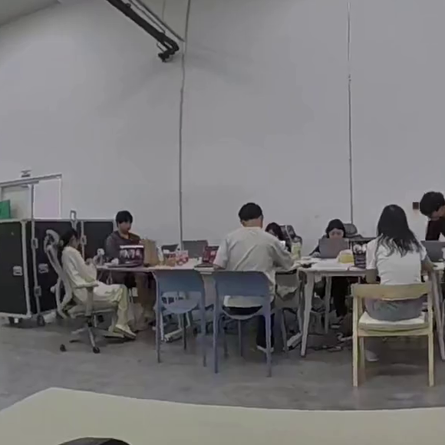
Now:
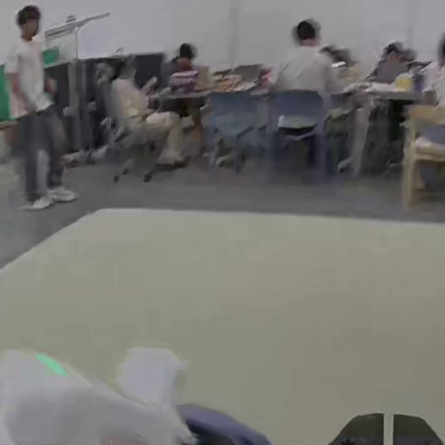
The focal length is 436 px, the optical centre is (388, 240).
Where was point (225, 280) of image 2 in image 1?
out of view
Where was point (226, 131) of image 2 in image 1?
[174, 309]
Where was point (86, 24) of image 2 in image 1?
[40, 182]
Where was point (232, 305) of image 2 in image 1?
out of view
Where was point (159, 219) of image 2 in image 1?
[109, 405]
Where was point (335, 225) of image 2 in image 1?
[284, 418]
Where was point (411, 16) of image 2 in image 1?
[351, 190]
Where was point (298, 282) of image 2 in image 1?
out of view
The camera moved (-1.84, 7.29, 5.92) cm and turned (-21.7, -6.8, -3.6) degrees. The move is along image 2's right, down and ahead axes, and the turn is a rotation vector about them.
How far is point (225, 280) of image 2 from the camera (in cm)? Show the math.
Same point in image 1: out of view, so can't triangulate
Estimated depth ≈ 101.7 cm
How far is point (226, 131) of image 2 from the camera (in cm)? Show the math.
Same point in image 1: (174, 309)
Lens distortion: too large to triangulate
Estimated depth ≈ 336.7 cm
